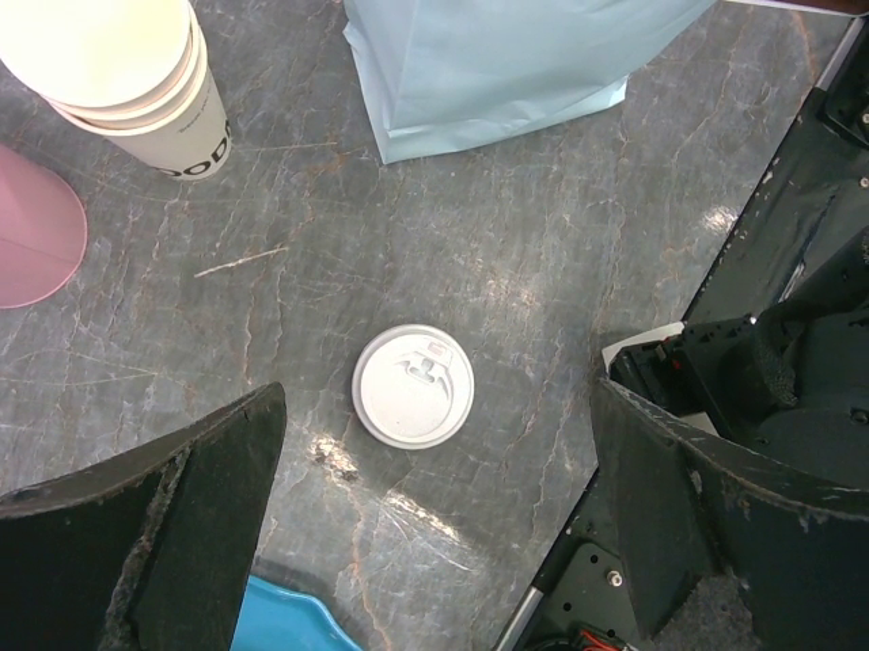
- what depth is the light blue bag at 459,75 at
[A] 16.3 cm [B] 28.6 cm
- B
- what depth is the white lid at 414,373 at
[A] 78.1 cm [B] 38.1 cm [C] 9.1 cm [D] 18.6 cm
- B
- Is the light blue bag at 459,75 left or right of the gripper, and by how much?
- right by 1.1 cm
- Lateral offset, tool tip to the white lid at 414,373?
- left by 1.8 cm
